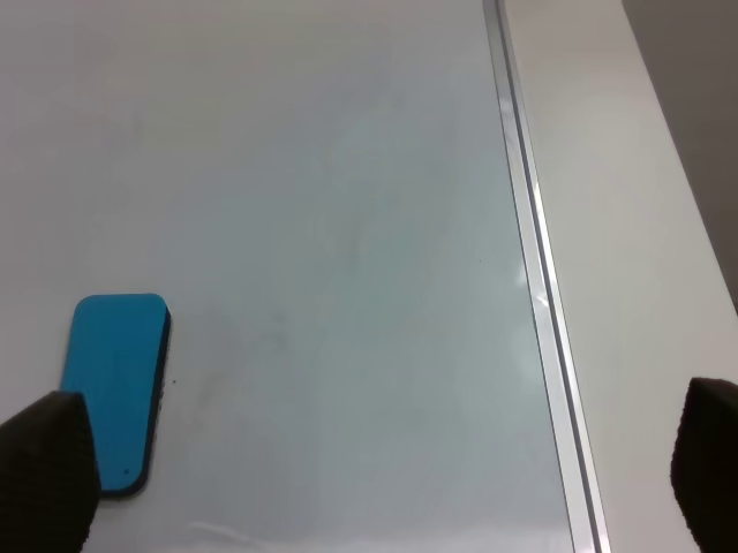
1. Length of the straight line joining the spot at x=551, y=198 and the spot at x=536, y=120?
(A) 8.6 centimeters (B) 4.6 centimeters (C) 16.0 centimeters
(A)
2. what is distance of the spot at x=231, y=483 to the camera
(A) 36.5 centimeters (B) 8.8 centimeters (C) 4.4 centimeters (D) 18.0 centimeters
(A)
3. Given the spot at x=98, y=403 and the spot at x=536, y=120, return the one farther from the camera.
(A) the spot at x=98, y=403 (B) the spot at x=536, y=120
(B)
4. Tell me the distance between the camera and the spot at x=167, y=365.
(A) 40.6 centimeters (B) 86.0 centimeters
(A)
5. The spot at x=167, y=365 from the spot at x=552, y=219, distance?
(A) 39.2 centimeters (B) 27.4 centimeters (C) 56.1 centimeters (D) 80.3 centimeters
(B)
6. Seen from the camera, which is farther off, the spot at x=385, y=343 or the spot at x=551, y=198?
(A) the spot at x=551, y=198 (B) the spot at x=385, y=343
(A)
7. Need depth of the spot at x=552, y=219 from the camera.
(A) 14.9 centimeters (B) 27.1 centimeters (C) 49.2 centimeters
(C)
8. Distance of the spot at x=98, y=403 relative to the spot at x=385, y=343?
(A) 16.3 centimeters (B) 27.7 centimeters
(A)
